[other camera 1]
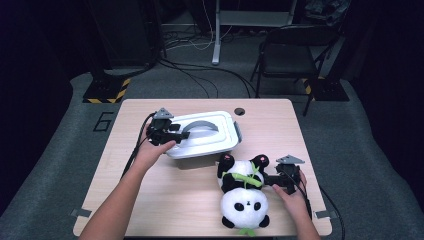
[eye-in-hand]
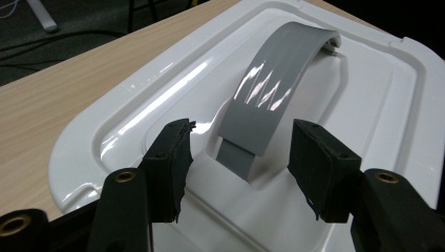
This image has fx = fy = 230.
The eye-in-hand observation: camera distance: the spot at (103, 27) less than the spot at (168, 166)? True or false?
False.
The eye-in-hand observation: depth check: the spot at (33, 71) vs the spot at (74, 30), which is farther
The spot at (74, 30).
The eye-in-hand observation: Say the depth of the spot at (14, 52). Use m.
Approximately 1.23 m.
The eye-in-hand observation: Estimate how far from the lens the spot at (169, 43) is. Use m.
Approximately 0.37 m.
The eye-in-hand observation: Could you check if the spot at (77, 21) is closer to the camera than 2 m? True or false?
True.
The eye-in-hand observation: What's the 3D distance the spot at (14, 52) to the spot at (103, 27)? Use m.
Approximately 0.48 m.
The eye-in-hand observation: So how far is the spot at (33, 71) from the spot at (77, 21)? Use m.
Approximately 0.46 m.
